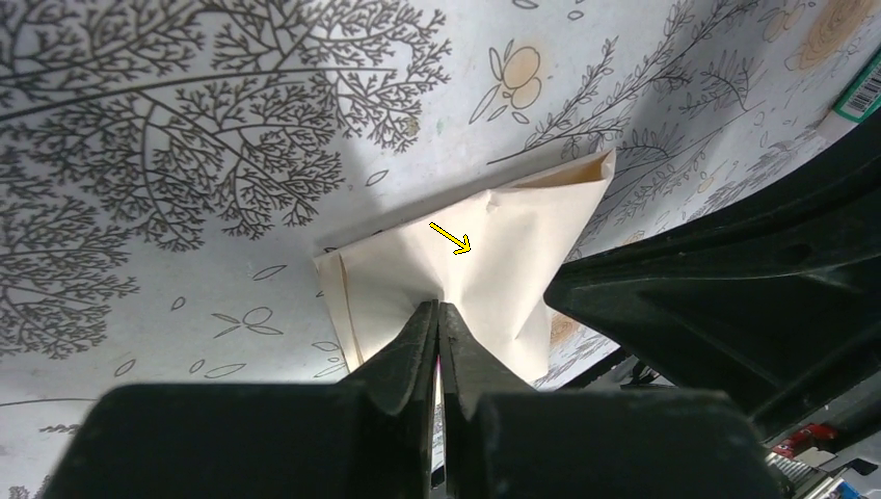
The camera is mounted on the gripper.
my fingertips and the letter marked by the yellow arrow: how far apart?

1.0 inches.

